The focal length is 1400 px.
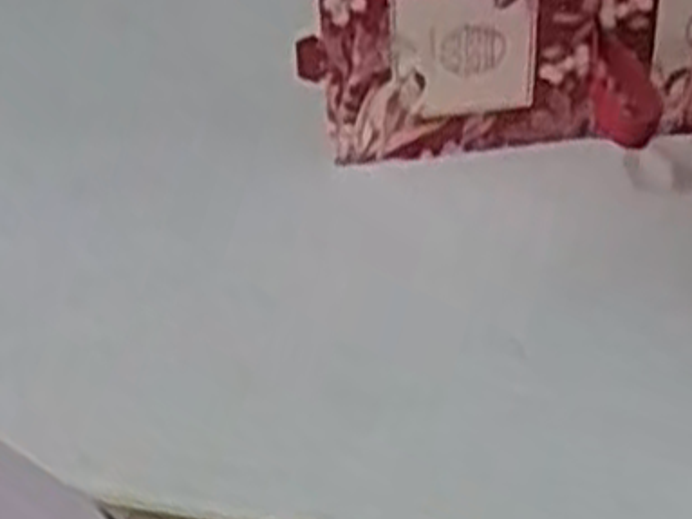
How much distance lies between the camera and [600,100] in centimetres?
55.5

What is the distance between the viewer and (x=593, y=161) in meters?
0.54

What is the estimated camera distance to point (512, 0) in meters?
0.54

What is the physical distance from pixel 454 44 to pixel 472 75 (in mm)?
15

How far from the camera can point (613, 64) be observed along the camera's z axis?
1.799 feet

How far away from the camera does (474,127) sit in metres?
0.56

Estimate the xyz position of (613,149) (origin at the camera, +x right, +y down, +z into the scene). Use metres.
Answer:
(0.102, -0.042, 0.529)

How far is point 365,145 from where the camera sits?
56.3cm

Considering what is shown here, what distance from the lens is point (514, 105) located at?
1.811ft

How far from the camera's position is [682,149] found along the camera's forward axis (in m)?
0.55

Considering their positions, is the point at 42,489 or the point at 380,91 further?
the point at 380,91

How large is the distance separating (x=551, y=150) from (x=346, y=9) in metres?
0.10

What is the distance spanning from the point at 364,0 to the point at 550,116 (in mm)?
92

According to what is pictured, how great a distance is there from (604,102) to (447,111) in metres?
0.06

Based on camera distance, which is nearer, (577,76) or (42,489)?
(42,489)

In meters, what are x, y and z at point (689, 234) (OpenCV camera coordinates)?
(0.124, -0.009, 0.496)

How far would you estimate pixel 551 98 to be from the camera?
0.56 meters

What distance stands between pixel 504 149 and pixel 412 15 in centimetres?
7.7

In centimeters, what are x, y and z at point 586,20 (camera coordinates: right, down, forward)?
(9.3, -9.3, 54.0)

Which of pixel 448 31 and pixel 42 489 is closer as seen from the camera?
pixel 42 489

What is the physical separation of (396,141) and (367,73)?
0.118 feet
